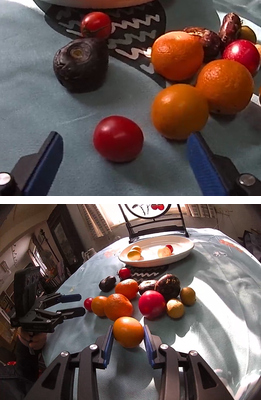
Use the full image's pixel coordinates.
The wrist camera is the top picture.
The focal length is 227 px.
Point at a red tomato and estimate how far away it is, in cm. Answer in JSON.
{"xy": [118, 139], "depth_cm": 12.6}
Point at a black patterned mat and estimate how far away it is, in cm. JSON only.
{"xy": [135, 27], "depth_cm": 24.3}
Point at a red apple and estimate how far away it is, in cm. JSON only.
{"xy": [242, 56], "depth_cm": 18.0}
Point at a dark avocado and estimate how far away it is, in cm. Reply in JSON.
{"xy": [82, 65], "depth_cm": 16.5}
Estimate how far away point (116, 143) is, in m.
0.12
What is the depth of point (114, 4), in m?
0.23
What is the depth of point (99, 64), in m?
0.17
